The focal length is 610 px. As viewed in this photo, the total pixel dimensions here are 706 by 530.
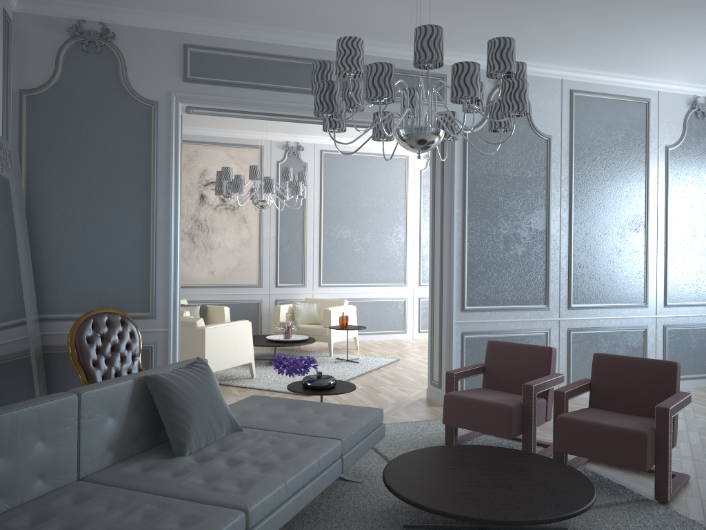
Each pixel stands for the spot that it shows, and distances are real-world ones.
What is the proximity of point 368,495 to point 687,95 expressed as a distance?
4704 mm

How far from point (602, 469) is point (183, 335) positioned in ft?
11.3

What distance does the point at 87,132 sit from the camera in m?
3.92

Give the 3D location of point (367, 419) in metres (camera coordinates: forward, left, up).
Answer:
(3.02, -0.07, -0.82)

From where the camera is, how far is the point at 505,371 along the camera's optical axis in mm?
3894

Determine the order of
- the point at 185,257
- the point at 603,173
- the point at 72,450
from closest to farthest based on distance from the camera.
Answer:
the point at 72,450
the point at 603,173
the point at 185,257

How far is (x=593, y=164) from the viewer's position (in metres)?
5.20

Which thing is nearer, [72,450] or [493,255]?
[72,450]

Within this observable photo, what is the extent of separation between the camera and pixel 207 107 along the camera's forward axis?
4.22m

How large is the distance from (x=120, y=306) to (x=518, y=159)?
3.22 m

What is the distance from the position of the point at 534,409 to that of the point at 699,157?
3515mm

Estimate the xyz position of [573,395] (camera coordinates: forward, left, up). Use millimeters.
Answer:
(3346, -1209, -774)

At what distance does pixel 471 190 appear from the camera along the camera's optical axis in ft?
15.8

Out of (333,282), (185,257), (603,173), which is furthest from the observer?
(333,282)

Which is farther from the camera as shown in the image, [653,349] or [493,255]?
[653,349]

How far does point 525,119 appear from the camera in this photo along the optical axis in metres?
4.98

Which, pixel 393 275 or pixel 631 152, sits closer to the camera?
pixel 631 152

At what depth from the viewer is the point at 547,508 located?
2.28 m

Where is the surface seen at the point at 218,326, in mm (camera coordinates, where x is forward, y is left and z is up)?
(5328, 1175, -631)

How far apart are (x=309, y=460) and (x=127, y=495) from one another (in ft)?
2.26

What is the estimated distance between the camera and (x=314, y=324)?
24.9ft

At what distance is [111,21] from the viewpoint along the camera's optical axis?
396cm

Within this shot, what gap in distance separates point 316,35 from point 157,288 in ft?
6.84
